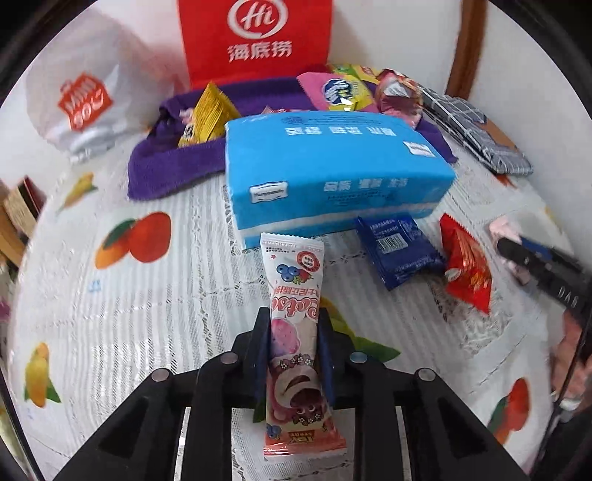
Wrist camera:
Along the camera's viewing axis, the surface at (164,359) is 11 cm out.
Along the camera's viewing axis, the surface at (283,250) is 13 cm out.
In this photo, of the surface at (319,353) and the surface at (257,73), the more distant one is the surface at (257,73).
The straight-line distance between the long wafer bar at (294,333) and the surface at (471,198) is 25 cm.
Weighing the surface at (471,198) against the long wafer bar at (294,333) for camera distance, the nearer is the long wafer bar at (294,333).
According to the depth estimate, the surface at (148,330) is 12 cm from the camera.
